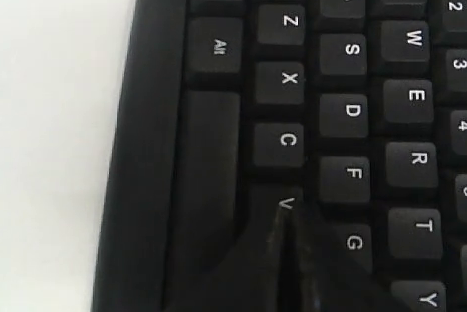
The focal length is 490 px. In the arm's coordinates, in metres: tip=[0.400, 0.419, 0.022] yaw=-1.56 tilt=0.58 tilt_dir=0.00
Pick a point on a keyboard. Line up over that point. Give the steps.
Keyboard: at (377, 67)
Where the gripper would land: (285, 262)
Gap right in the picture ≈ 0.028 m
Gap up in the picture ≈ 0.057 m
Picture right, in the arm's axes = (cos(yaw), sin(yaw)) = (cos(-1.56), sin(-1.56)) = (0.011, -1.000)
Picture up, in the arm's axes = (-sin(yaw), cos(yaw)) = (1.000, 0.011)
Move = gap right × picture right + gap up × picture up = 0.028 × (0.011, -1.000) + 0.057 × (1.000, 0.011) = (0.057, -0.027) m
New position = tip + move = (0.400, 0.419) + (0.057, -0.027) = (0.457, 0.392) m
Length of the move = √(0.057² + (-0.027)²) = 0.063 m
Already lined up (within 0.02 m)? 0.063 ≥ 0.02, so no
